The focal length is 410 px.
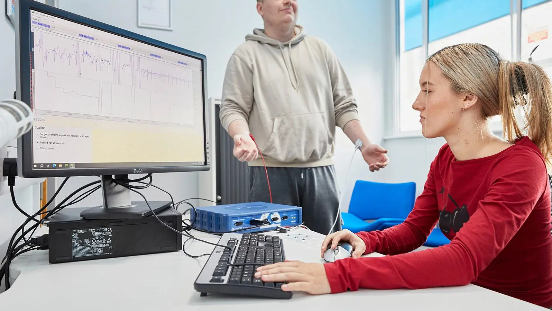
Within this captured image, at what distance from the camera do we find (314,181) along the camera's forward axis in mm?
1654

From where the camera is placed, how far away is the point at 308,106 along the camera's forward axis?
1.73m

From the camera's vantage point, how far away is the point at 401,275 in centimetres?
68

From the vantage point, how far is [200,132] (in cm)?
119

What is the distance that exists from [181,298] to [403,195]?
104 inches

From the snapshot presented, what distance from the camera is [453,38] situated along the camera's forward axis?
3303mm

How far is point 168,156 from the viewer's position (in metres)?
1.10

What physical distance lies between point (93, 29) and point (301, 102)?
93 centimetres

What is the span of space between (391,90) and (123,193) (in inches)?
129

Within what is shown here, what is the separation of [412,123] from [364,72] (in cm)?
66

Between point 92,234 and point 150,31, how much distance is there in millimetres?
2569

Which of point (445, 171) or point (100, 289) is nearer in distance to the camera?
point (100, 289)

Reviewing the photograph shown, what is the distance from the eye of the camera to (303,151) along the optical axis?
1.64 metres

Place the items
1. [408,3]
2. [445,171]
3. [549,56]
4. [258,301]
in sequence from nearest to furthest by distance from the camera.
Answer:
[258,301] < [445,171] < [549,56] < [408,3]

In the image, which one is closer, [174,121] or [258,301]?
[258,301]

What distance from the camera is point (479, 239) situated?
734 mm

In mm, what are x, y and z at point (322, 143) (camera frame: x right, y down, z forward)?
(194, -48, 1691)

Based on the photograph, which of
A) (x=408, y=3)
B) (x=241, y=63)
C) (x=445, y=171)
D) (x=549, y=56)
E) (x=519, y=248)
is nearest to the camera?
(x=519, y=248)

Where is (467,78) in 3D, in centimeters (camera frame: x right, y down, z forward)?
(49, -20, 102)

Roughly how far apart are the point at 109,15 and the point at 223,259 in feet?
9.20

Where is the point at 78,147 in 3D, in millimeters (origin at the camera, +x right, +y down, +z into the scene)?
(-426, -17, 909)

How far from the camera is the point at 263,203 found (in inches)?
57.2
